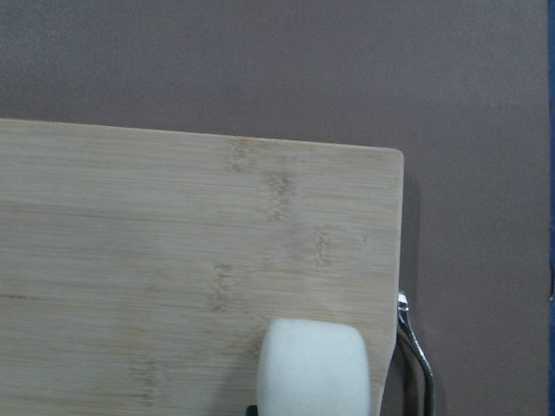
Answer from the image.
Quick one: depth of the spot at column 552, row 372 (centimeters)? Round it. 18 cm
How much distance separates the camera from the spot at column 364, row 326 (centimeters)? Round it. 17 cm
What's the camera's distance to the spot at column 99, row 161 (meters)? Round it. 0.17 m
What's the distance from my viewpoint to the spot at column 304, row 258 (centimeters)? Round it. 17 cm
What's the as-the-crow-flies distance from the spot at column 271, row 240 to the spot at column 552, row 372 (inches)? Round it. 5 in
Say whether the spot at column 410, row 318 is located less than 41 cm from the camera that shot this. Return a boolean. true
